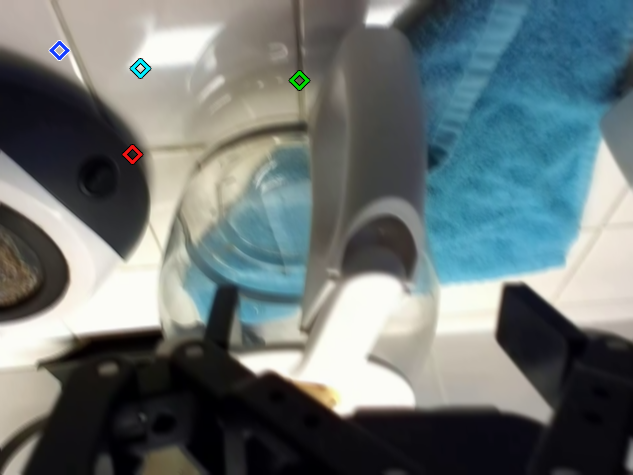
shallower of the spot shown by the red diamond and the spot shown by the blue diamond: spot shown by the blue diamond
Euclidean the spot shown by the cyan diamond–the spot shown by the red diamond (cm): 5
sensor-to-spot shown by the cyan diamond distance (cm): 24
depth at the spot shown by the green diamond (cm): 26
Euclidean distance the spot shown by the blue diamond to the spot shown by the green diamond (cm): 12
